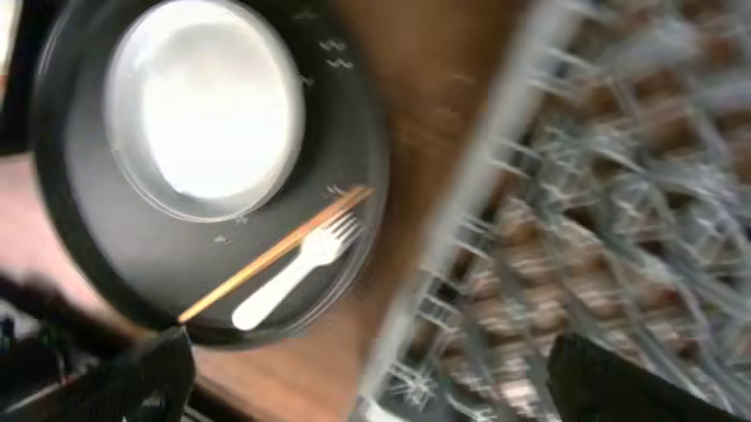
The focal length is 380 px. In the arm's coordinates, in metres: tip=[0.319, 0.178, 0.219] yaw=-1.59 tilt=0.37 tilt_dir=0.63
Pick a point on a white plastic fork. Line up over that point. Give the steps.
White plastic fork: pixel (330, 239)
Spot straight below the gripper: (435, 216)
Offset right in the picture ≈ -0.089 m
Offset up in the picture ≈ -0.023 m
Picture right, in the arm's axes = (cos(yaw), sin(yaw)) = (cos(-1.59), sin(-1.59)) = (-0.019, -1.000)
Picture up, in the arm's axes = (-sin(yaw), cos(yaw)) = (1.000, -0.019)
Move = offset right × picture right + offset up × picture up = -0.089 × (-0.019, -1.000) + (-0.023) × (1.000, -0.019) = (-0.021, 0.089) m
New position = tip + move = (0.319, 0.178) + (-0.021, 0.089) = (0.298, 0.267) m
Length of the move = √((-0.021)² + 0.089²) = 0.091 m
Already lined up (within 0.02 m)? 0.091 ≥ 0.02, so no
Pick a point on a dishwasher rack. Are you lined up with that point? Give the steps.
Dishwasher rack: pixel (590, 235)
Spot straight below the gripper: (435, 216)
Offset right in the picture ≈ 0.113 m
Offset up in the picture ≈ -0.006 m
Picture right, in the arm's axes = (cos(yaw), sin(yaw)) = (cos(-1.59), sin(-1.59)) = (-0.019, -1.000)
Picture up, in the arm's axes = (-sin(yaw), cos(yaw)) = (1.000, -0.019)
Move = offset right × picture right + offset up × picture up = 0.113 × (-0.019, -1.000) + (-0.006) × (1.000, -0.019) = (-0.008, -0.113) m
New position = tip + move = (0.319, 0.178) + (-0.008, -0.113) = (0.311, 0.065) m
Length of the move = √((-0.008)² + (-0.113)²) = 0.113 m
Lined up (within 0.02 m)? 0.113 ≥ 0.02, so no
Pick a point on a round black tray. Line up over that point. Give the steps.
Round black tray: pixel (155, 259)
Spot straight below the gripper: (435, 216)
Offset right in the picture ≈ -0.281 m
Offset up in the picture ≈ -0.056 m
Picture right, in the arm's axes = (cos(yaw), sin(yaw)) = (cos(-1.59), sin(-1.59)) = (-0.019, -1.000)
Picture up, in the arm's axes = (-sin(yaw), cos(yaw)) = (1.000, -0.019)
Move = offset right × picture right + offset up × picture up = -0.281 × (-0.019, -1.000) + (-0.056) × (1.000, -0.019) = (-0.051, 0.282) m
New position = tip + move = (0.319, 0.178) + (-0.051, 0.282) = (0.268, 0.460) m
Length of the move = √((-0.051)² + 0.282²) = 0.287 m
Already lined up (within 0.02 m)? 0.287 ≥ 0.02, so no
